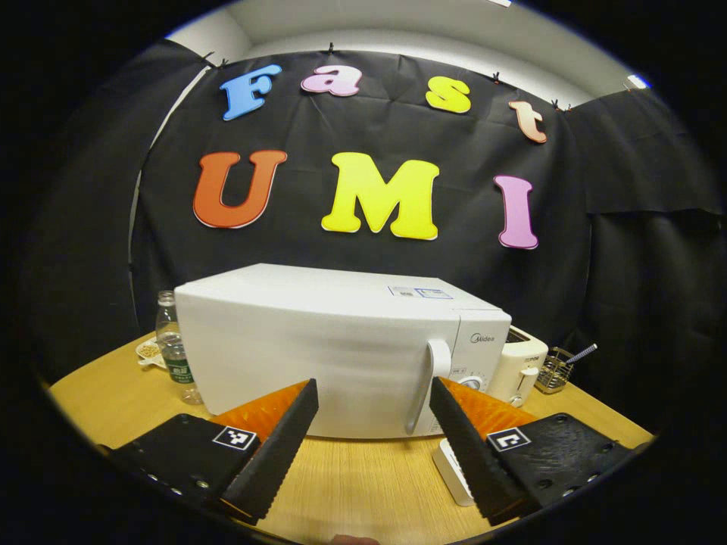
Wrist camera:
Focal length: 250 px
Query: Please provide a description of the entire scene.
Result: A white microwave stands on a light wooden table, with a plastic bottle on its left and a toaster and a wire basket on its right. Behind the table, black fabric covers the walls and displays large colourful letters. The two jaws of a gripper, with orange inner surfaces, extend into the view from below.
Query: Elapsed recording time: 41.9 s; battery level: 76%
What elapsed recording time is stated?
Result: 41.9 s
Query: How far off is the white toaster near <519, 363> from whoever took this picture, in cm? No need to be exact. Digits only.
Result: 31
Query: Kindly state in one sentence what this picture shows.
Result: The picture shows a gripper in front of a white microwave on a wooden table, with colourful letters on a black backdrop behind it.
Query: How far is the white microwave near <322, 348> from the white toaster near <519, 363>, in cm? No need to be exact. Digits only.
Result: 32
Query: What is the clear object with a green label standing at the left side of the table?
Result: It is a plastic bottle.
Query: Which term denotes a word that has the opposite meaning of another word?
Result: An antonym
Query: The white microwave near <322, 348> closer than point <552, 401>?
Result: Yep.
